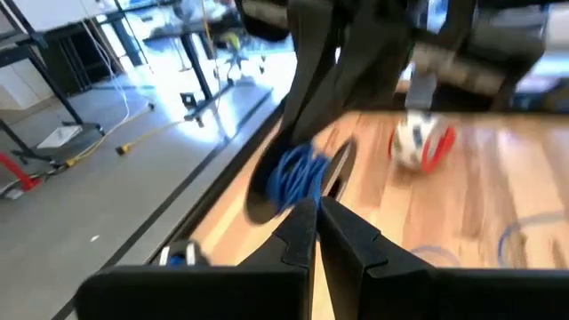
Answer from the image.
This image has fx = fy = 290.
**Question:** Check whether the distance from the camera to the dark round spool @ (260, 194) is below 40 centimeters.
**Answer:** yes

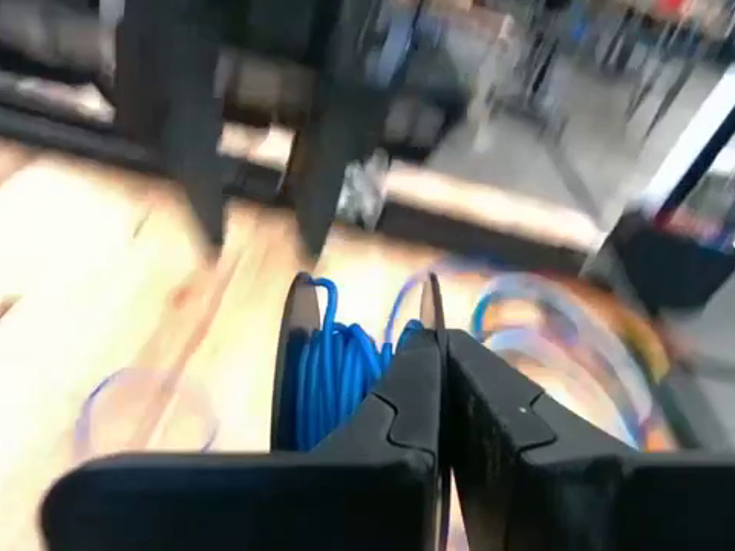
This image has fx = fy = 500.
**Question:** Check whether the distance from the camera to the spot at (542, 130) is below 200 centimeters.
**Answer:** no

